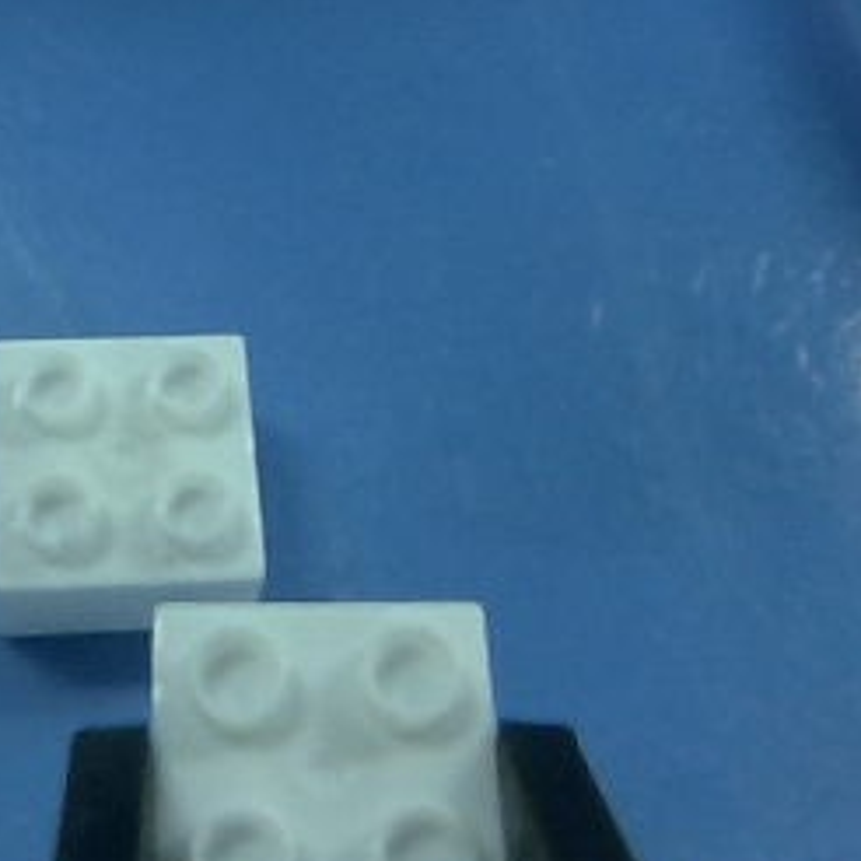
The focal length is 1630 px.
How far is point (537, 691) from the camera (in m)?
0.204
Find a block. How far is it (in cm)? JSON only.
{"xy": [120, 505], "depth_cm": 18.9}
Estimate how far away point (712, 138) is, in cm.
24.9
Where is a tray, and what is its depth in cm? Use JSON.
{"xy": [603, 40], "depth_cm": 25.6}
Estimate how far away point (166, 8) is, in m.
0.251
